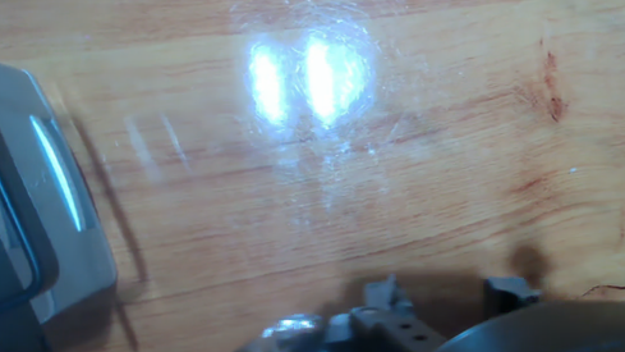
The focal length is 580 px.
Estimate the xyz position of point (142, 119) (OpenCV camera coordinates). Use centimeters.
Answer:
(-12.6, -4.2, 43.6)

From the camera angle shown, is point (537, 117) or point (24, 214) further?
point (537, 117)

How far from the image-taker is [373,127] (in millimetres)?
429

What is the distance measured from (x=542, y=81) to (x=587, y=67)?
3.5 centimetres

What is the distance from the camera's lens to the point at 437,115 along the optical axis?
42.7 cm

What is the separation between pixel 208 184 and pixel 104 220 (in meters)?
0.081

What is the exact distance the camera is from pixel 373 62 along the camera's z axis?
42.8cm

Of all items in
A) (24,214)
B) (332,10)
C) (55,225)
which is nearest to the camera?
(24,214)

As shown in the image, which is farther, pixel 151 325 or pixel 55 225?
pixel 151 325

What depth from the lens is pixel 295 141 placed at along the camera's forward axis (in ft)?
1.417

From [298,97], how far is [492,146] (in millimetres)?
150

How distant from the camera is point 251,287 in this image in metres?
0.436

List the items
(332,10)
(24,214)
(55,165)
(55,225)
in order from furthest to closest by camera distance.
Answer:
(332,10) → (55,165) → (55,225) → (24,214)

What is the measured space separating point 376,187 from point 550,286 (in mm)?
149

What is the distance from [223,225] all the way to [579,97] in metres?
0.283

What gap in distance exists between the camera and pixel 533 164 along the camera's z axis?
1.395 feet

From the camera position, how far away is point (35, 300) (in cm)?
31.5

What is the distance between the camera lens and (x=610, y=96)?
422 mm

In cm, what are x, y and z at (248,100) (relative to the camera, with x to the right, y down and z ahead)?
(-4.7, -5.6, 43.3)

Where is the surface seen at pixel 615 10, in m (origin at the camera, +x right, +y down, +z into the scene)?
(0.226, -0.123, 0.420)

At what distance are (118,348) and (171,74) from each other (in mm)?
206

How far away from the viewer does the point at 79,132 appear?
439 mm

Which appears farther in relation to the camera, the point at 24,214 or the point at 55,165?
the point at 55,165
